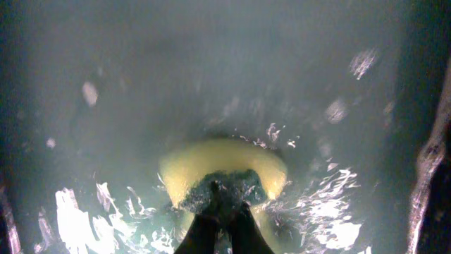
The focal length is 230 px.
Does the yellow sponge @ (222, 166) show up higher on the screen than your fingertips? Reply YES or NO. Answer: YES.
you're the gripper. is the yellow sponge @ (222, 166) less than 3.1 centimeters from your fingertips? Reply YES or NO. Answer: YES.
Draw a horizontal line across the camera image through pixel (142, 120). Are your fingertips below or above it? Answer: Below.
